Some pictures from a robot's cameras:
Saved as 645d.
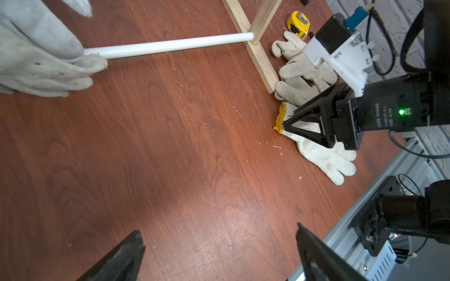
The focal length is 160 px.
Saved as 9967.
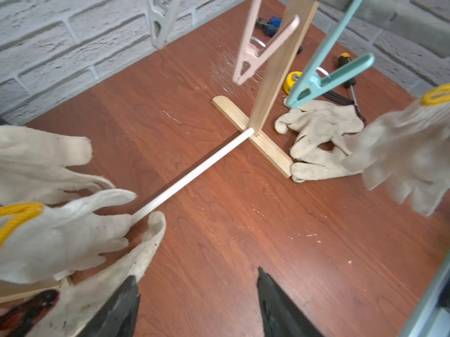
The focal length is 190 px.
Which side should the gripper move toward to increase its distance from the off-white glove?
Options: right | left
left
